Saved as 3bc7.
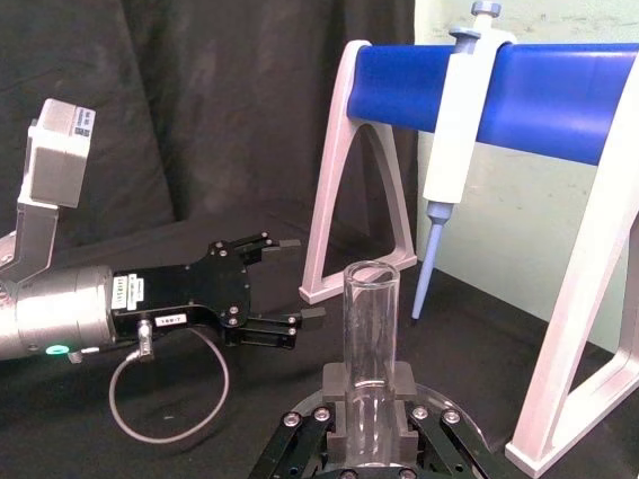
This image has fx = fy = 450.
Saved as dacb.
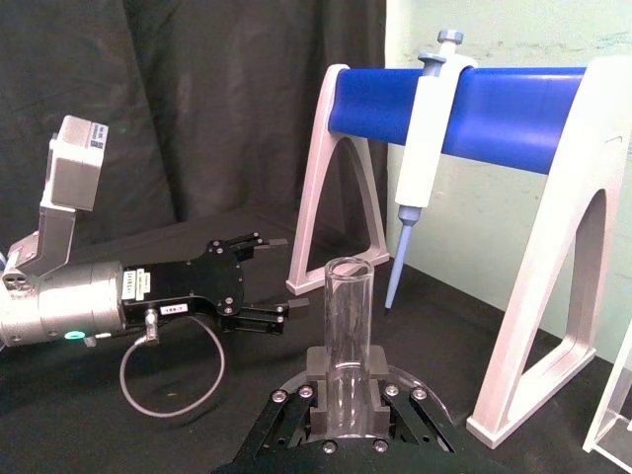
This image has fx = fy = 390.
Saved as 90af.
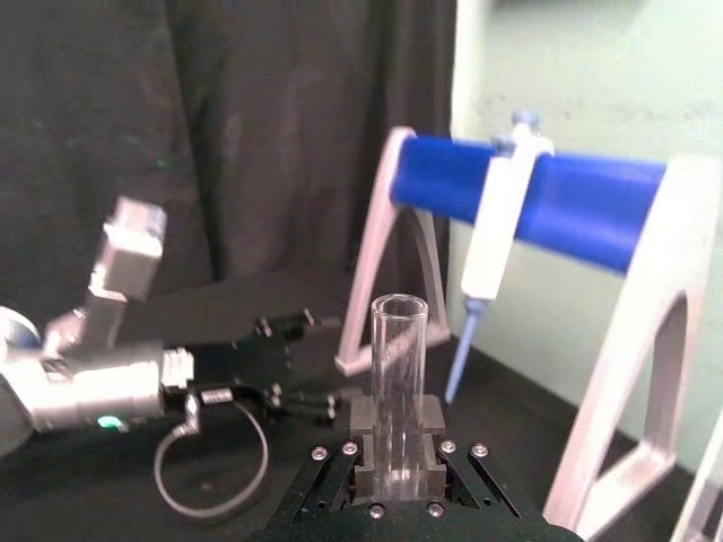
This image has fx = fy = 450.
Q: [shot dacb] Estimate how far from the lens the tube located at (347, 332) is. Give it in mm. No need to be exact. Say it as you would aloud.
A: one hundred thirty-eight millimetres
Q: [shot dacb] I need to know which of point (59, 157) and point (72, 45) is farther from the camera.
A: point (72, 45)
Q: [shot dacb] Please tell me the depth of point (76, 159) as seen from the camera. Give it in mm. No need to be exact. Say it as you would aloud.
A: two hundred ten millimetres
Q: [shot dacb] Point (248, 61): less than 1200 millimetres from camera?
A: yes
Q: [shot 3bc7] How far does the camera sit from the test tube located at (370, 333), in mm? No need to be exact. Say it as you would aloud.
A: one hundred thirty-five millimetres
